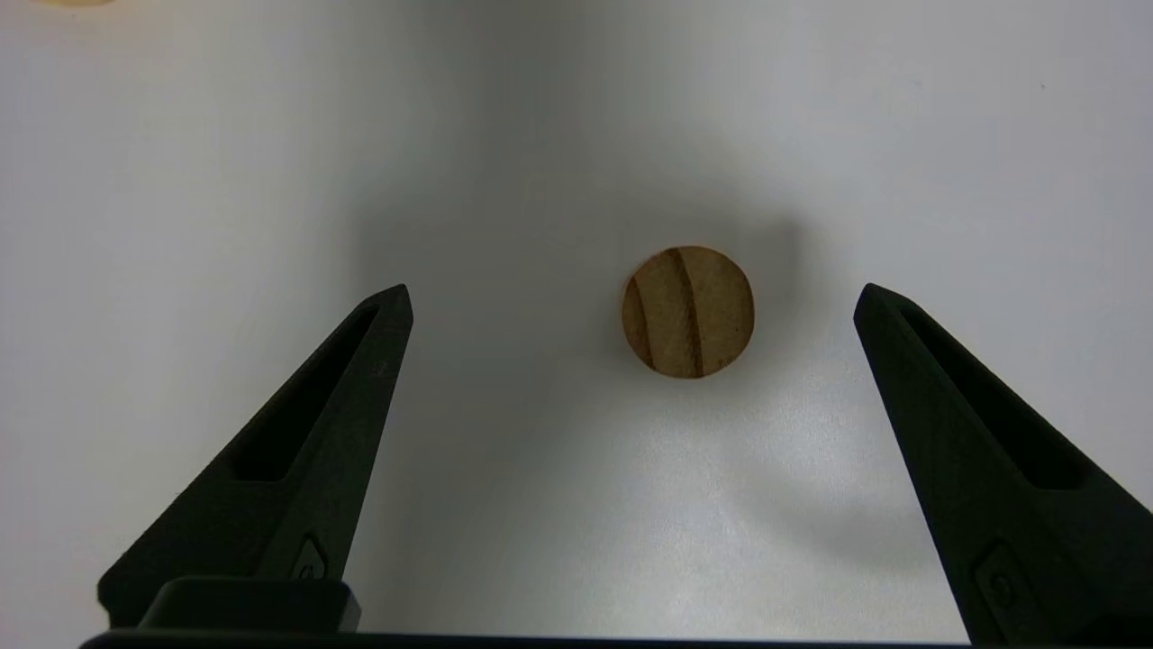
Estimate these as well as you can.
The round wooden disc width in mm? Approximately 34 millimeters
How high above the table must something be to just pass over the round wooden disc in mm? Approximately 22 millimeters
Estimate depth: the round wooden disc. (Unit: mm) Approximately 153 millimeters
